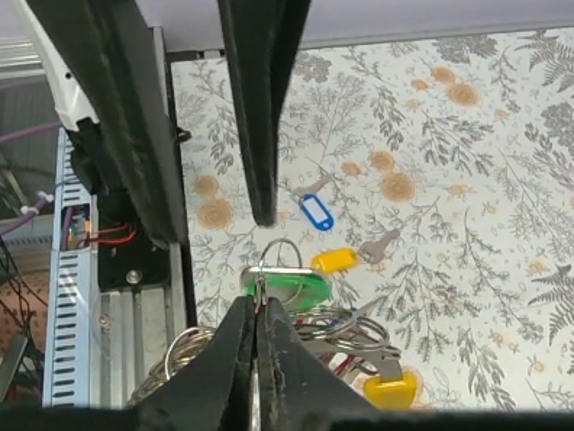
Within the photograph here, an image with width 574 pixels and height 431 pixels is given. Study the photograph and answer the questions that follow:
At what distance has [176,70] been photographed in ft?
2.40

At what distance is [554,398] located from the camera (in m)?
0.50

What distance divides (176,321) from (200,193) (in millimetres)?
152

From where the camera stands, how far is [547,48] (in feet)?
2.59

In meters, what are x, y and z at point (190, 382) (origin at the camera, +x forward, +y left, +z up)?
(0.087, 0.015, -0.026)

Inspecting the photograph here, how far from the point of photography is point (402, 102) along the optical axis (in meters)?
0.71

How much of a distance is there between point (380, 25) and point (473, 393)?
551mm

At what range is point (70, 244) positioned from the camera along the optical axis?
0.57 m

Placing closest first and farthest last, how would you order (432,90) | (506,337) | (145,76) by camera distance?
1. (145,76)
2. (506,337)
3. (432,90)

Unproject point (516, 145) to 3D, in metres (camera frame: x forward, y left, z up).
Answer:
(0.680, -0.269, 0.081)

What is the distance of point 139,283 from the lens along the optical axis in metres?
0.54

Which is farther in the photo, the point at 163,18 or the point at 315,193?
the point at 163,18

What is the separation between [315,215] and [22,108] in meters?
0.40

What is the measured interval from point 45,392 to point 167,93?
386mm

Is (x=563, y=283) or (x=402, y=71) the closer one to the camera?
(x=563, y=283)

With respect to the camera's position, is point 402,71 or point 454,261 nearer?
point 454,261

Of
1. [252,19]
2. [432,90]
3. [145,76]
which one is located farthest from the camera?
[432,90]

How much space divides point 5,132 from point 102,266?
0.27 m

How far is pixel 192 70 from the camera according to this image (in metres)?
0.73

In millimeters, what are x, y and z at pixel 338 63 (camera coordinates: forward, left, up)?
(753, -67, 199)

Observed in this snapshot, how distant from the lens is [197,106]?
696 millimetres

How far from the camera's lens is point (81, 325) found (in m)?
0.52

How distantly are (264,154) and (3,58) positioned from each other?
72.4cm
